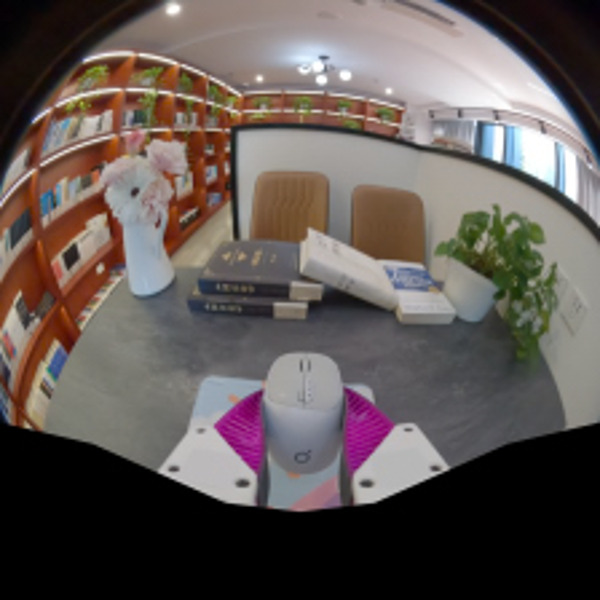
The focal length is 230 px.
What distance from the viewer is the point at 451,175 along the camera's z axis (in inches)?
32.52

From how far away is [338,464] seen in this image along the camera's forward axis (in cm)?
23.0

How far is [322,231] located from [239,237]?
567 mm

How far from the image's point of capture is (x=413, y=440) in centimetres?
8.0

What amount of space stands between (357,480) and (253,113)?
493.8 centimetres

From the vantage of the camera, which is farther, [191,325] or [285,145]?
[285,145]

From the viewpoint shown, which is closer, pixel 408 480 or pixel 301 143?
pixel 408 480

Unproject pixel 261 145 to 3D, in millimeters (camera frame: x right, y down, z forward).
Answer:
(-227, -882, 1126)

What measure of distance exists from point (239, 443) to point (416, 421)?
0.295m

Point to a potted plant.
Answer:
(504,269)

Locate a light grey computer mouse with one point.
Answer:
[304, 405]

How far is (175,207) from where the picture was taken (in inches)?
86.42

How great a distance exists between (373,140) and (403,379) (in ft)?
4.287

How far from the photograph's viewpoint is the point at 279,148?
1.137 m

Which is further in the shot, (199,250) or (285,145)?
(199,250)

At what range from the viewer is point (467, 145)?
745mm

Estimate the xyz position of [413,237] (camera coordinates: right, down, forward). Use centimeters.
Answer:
(55.8, -30.7, 103.4)

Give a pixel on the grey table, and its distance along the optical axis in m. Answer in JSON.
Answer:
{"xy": [162, 362], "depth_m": 0.332}

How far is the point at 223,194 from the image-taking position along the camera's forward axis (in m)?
3.672

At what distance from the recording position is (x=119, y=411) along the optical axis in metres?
0.244
